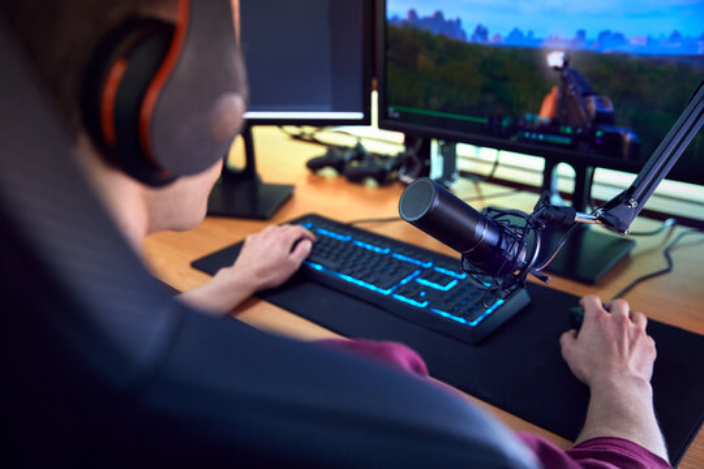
1. Guess the length of the condenser microphone.
a) 142 millimeters b) 98 millimeters
a) 142 millimeters
2. How wide should I open the fingers to get around the condenser microphone?
a) 45 millimeters b) 27 millimeters c) 10 millimeters d) 17 millimeters
a) 45 millimeters
3. Estimate how far from the lens the mechanical keyboard located at <394, 280> is.
a) 590 millimeters b) 1147 millimeters c) 2228 millimeters
b) 1147 millimeters
4. Distance of the mechanical keyboard located at <394, 280> relative to the monitor stand located at <586, 239>?
a) 218 millimeters b) 344 millimeters c) 544 millimeters
b) 344 millimeters
5. Of the condenser microphone and the computer mouse located at <579, 317>, which is a longer way from the camera?
a) the condenser microphone b) the computer mouse
b) the computer mouse
6. Check the length of the mechanical keyboard located at <394, 280>.
a) 428 millimeters b) 154 millimeters c) 714 millimeters d) 256 millimeters
a) 428 millimeters
